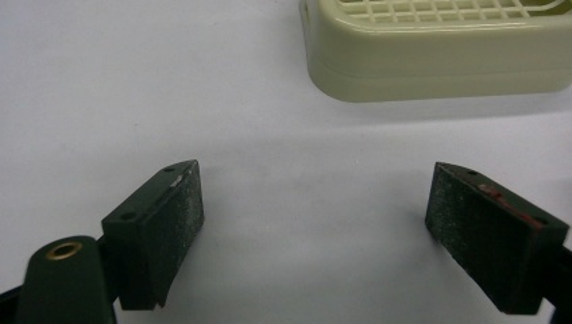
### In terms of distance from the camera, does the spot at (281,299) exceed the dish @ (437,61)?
No

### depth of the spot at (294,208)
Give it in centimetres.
10.3cm

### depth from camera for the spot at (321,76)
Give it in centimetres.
12.4cm

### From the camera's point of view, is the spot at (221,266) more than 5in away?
No

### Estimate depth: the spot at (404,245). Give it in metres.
0.097m

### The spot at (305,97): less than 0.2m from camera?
Yes

